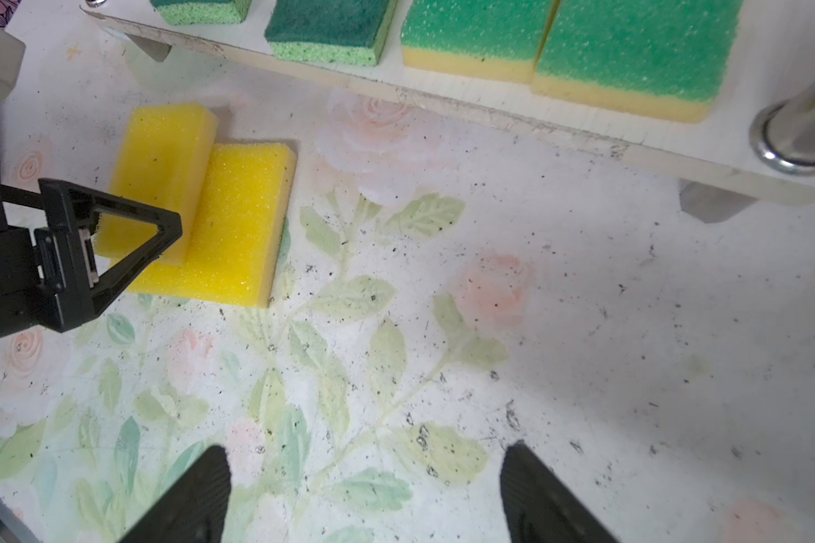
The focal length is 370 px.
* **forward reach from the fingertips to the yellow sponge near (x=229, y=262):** 0.173 metres.
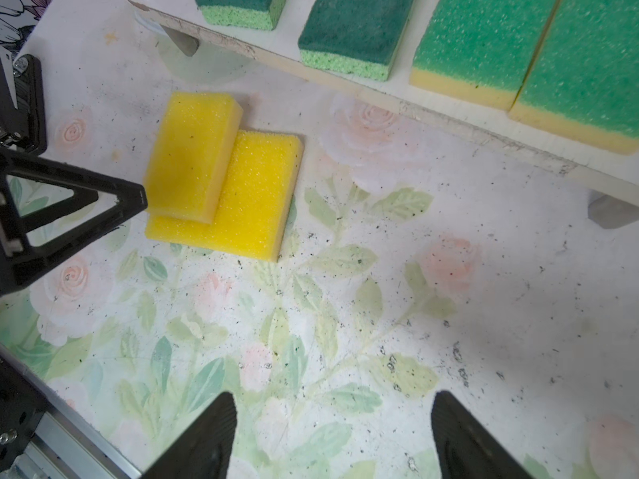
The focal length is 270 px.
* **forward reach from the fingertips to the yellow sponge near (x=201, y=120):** 0.216 metres.
